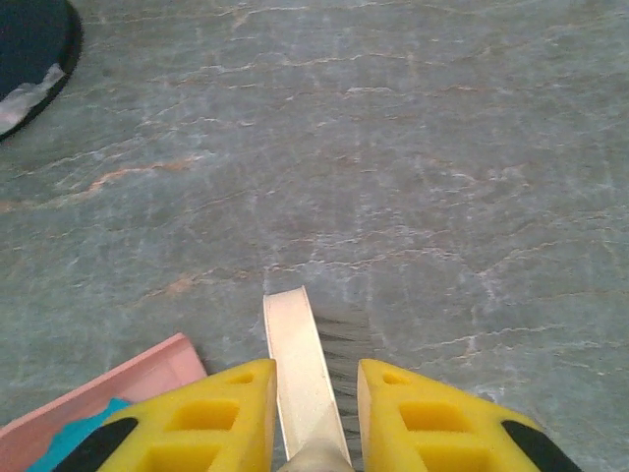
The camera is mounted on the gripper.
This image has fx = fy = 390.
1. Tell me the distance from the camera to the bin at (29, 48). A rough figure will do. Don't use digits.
thirty-one centimetres
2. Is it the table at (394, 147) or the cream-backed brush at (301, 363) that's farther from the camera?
the table
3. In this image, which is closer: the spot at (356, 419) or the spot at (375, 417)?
the spot at (375, 417)
